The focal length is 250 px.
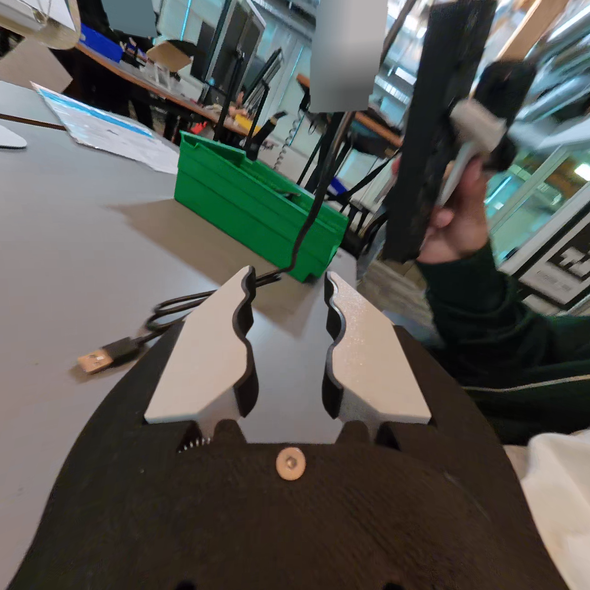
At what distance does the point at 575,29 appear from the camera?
1.750m

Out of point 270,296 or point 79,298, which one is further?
point 270,296

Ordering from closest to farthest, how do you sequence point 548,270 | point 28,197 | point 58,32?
point 28,197
point 58,32
point 548,270

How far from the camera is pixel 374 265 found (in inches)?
163.14

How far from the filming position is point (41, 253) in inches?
8.05

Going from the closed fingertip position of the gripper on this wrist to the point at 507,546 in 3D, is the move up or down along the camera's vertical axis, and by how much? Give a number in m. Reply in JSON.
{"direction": "down", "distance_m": 0.055}

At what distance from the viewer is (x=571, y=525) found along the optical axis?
0.572 ft

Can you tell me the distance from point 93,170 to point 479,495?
0.503m

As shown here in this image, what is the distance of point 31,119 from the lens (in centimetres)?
38.7

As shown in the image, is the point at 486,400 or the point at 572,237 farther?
the point at 572,237

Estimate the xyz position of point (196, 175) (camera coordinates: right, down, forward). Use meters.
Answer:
(-0.155, -0.187, 0.387)

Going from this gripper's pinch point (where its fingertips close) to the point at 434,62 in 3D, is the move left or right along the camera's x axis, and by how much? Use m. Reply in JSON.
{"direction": "right", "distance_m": 0.083}

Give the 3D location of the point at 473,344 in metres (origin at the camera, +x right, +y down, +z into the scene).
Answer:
(0.236, 0.066, 0.329)

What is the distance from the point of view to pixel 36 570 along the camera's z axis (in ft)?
0.133

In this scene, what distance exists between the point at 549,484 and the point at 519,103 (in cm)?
33.7

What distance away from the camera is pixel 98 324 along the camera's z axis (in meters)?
0.182

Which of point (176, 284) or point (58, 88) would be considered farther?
point (58, 88)

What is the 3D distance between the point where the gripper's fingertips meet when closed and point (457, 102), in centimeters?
14.7

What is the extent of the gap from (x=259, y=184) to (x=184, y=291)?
0.199 metres

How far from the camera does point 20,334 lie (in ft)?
0.500

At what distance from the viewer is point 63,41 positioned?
0.291 m

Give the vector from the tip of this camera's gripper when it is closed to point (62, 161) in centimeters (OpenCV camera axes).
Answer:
(-31.7, -16.8, 18.4)

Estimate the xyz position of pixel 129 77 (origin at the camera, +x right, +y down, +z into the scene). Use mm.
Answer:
(-1135, -1494, 1698)

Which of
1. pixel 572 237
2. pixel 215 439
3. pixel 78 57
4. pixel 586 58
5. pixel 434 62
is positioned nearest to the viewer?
pixel 215 439

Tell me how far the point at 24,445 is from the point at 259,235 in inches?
13.22

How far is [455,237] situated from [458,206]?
3.4cm

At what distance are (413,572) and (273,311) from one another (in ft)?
0.904
